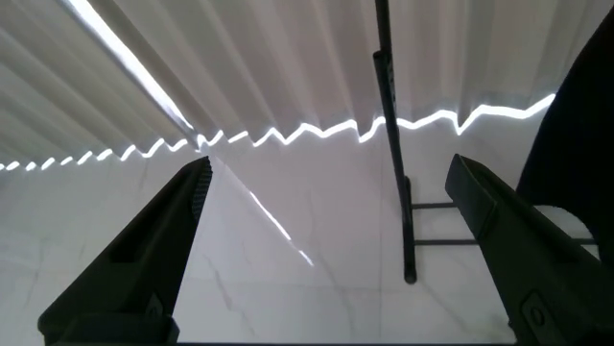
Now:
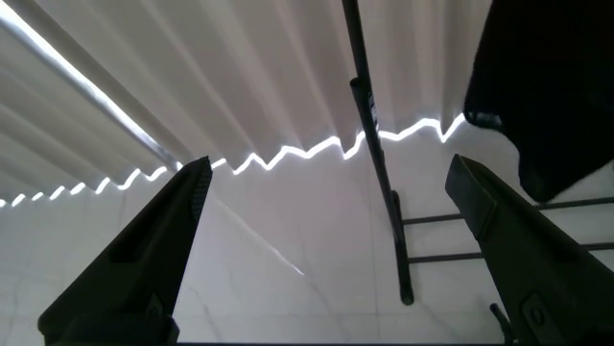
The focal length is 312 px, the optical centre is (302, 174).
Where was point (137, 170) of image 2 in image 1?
[161, 140]
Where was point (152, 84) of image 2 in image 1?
[182, 57]
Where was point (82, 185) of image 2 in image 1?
[109, 152]
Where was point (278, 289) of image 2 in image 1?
[287, 261]
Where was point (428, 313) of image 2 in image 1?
[429, 292]
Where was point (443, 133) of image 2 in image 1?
[459, 125]
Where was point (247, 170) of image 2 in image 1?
[266, 144]
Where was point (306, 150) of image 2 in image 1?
[323, 129]
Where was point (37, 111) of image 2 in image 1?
[74, 76]
